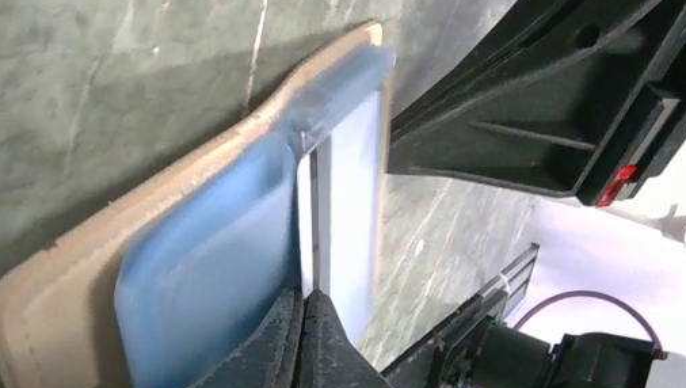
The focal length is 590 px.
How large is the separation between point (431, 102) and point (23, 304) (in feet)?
0.495

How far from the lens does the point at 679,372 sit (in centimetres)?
41.9

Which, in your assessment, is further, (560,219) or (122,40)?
(560,219)

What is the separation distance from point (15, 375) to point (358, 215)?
108 mm

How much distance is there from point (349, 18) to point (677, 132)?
0.122 meters

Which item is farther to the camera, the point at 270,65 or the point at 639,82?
the point at 639,82

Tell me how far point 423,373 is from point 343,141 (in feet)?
0.953

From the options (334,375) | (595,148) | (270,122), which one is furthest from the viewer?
(595,148)

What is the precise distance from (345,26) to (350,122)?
0.037 metres

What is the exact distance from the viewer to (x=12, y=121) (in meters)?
0.099

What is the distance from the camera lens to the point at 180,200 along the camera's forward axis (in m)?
0.123

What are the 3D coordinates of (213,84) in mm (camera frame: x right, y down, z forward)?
(-31, -26, 140)

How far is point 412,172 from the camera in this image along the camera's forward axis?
8.64 inches

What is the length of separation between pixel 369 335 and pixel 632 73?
0.165 m

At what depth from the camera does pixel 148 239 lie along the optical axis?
0.114 metres

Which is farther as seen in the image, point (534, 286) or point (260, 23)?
point (534, 286)

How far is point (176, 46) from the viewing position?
0.127 metres

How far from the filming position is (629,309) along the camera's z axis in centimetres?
70.9

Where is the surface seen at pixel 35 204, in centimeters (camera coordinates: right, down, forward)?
(-5.7, 0.2, 10.7)

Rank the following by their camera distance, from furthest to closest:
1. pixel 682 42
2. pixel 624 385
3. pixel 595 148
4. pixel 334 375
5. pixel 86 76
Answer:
pixel 624 385, pixel 595 148, pixel 682 42, pixel 86 76, pixel 334 375

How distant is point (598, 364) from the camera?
1.454ft

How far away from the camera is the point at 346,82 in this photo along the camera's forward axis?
0.549 ft

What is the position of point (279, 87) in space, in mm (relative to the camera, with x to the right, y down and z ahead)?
(-17, -28, 157)
